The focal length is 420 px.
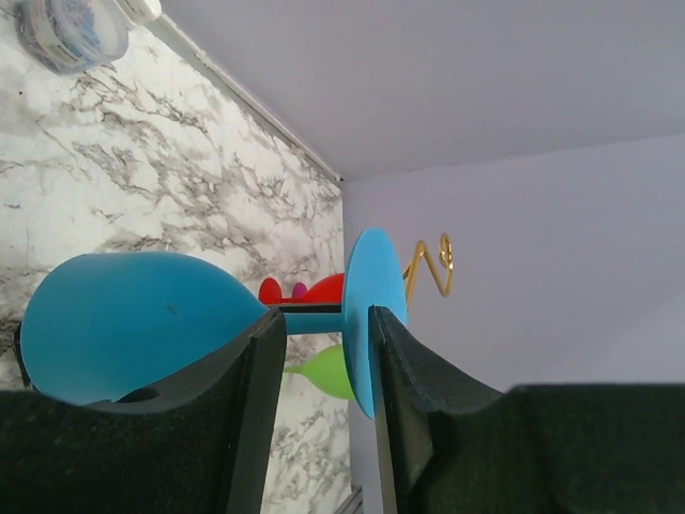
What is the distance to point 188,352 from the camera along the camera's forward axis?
174mm

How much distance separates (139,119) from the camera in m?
0.433

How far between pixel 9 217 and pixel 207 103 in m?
0.303

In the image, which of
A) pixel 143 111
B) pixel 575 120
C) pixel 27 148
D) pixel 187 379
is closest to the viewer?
pixel 187 379

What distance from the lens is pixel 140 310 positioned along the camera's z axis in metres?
0.176

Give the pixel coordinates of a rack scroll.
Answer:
(430, 268)

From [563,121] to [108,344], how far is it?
2.804ft

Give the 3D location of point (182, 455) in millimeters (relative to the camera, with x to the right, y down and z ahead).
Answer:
(-22, 26, 57)

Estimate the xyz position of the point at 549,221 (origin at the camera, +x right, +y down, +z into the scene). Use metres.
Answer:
(0.442, -0.090, 0.908)

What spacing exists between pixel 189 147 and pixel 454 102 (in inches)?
17.62

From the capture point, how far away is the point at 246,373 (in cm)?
9.3

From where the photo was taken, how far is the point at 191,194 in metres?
0.502

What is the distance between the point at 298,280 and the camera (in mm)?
765

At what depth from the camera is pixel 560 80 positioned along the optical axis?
2.146ft

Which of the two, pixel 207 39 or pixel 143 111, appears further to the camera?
pixel 207 39

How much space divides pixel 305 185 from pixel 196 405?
30.93 inches

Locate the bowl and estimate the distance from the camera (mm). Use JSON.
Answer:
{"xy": [139, 321], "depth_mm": 175}

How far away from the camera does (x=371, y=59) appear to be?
0.589 meters

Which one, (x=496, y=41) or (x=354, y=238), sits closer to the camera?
(x=496, y=41)
